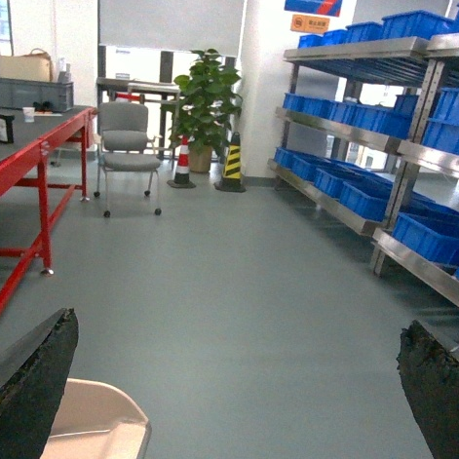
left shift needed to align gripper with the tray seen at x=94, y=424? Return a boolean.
true
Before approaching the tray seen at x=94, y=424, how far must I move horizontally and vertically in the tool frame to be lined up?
left: 3.0 inches / down: 6.6 inches
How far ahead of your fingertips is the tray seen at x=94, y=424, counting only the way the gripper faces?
3.2 inches
